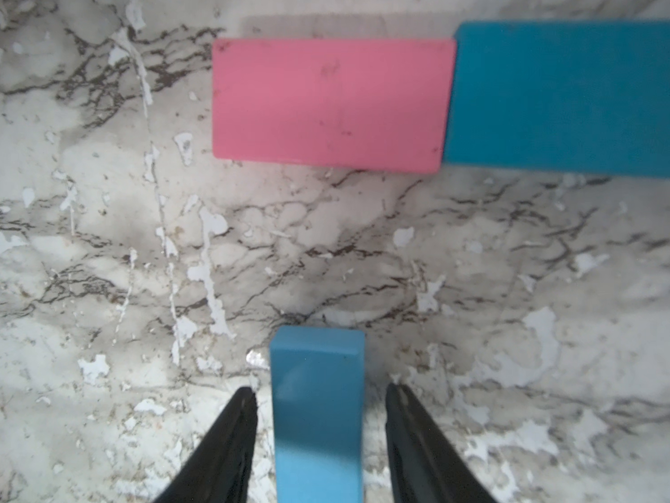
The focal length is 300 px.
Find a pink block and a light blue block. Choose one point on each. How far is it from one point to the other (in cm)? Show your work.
Pink block: at (331, 104), depth ≈ 7.6 cm
Light blue block: at (317, 414), depth ≈ 9.1 cm
Difference in the image plane ≈ 8.1 cm
Depth difference = 9.1 - 7.6 = 1.5 cm
Distance = sqrt(difference in the image plane^2 + depth difference^2) = sqrt(8.1^2 + 1.5^2) = 8.2 cm
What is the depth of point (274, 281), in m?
0.102
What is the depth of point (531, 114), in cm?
6.9
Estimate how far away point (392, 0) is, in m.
0.082
